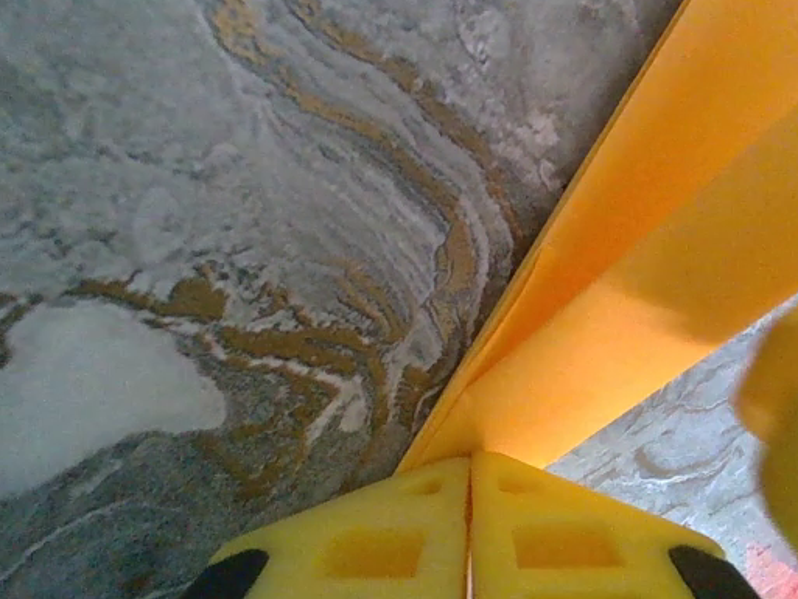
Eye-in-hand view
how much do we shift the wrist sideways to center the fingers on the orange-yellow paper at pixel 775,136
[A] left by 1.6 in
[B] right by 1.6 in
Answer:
B
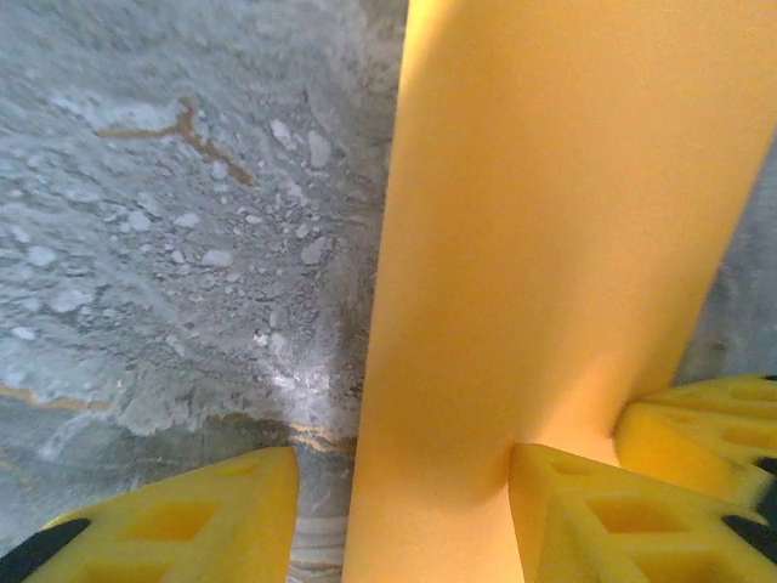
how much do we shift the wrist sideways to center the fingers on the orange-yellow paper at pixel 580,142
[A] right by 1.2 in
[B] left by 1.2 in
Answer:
A
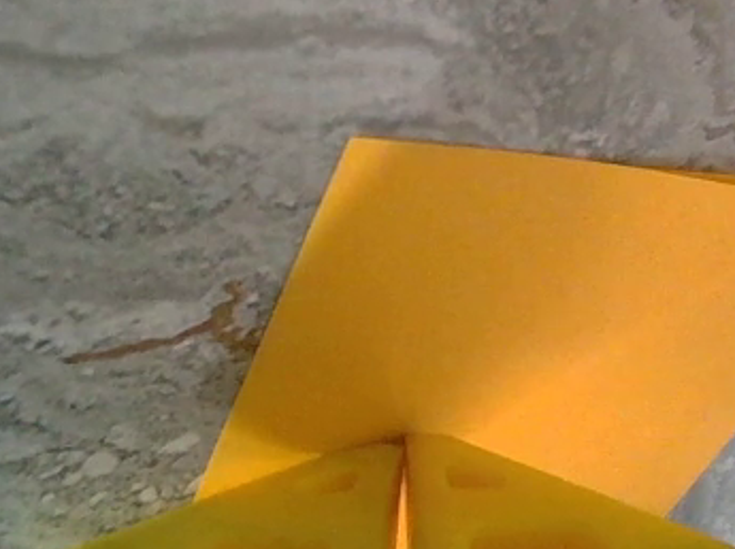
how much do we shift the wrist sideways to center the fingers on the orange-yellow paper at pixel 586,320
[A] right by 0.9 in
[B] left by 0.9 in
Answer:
A
